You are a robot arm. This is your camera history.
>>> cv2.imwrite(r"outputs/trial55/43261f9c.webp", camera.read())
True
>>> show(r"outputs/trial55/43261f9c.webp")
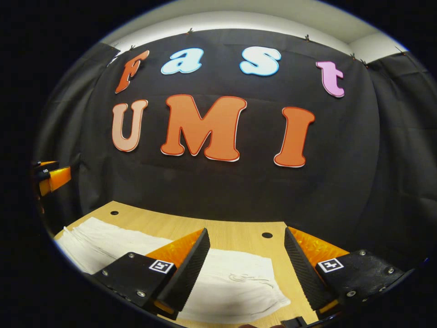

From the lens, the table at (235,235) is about twenty-three inches away.
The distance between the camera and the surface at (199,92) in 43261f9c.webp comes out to twenty-three inches.
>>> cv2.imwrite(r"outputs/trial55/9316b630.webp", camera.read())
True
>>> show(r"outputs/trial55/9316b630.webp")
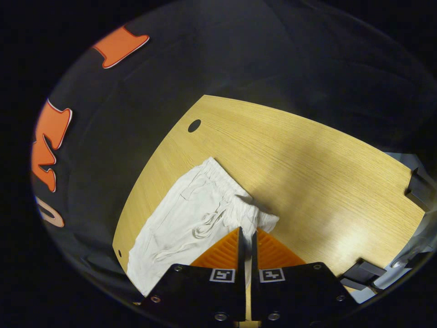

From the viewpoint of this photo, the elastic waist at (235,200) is seven inches away.
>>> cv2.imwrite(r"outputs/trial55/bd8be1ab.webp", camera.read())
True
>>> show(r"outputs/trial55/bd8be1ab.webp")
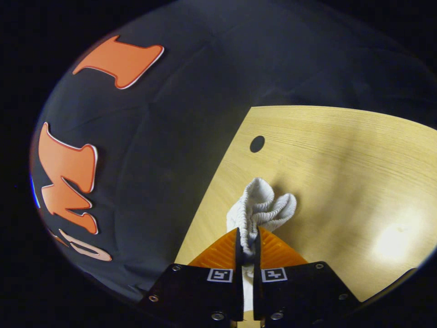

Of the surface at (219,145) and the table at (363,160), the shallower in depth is the table at (363,160).
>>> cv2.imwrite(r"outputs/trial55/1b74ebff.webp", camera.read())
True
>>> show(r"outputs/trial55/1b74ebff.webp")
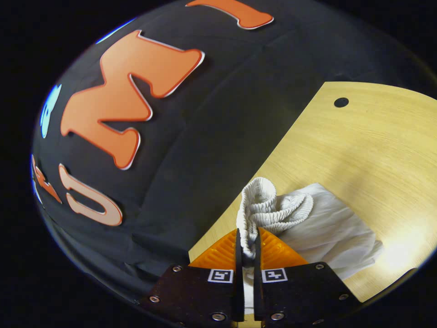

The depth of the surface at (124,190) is seventeen inches.
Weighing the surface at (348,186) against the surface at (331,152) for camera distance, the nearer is the surface at (348,186).
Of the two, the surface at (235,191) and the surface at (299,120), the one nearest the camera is the surface at (299,120).
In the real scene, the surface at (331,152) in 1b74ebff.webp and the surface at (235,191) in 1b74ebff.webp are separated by eleven inches, point to point.
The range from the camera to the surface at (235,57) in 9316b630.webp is seventeen inches.
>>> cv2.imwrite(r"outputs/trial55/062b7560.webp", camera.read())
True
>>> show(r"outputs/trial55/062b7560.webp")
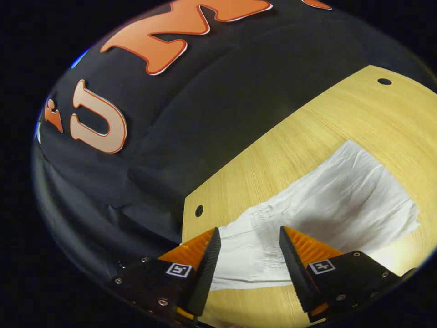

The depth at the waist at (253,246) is nine inches.
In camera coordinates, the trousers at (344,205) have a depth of six inches.
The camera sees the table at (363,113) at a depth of eight inches.
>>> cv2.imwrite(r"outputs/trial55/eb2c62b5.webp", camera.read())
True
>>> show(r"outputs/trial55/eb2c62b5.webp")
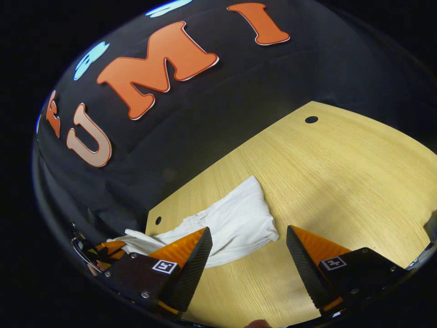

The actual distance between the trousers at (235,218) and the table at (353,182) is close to twelve inches.
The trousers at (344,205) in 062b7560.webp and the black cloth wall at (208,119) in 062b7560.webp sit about sixteen inches from each other.
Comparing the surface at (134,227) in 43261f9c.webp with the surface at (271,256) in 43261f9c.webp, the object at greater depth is the surface at (134,227) in 43261f9c.webp.
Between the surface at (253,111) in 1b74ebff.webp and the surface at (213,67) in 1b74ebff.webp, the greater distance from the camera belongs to the surface at (253,111) in 1b74ebff.webp.
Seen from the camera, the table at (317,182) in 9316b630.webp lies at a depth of seven inches.
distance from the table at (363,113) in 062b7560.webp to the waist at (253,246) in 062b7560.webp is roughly seventeen inches
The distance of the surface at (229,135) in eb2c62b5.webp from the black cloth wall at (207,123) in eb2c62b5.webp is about four inches.
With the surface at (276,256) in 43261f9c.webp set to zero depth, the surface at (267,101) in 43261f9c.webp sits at six inches.
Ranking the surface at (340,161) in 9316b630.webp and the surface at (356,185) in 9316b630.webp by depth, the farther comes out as the surface at (340,161) in 9316b630.webp.
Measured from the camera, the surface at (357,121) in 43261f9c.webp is twenty-one inches away.
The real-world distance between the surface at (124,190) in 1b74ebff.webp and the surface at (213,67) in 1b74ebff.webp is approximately twenty inches.
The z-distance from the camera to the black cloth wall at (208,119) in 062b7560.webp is sixteen inches.
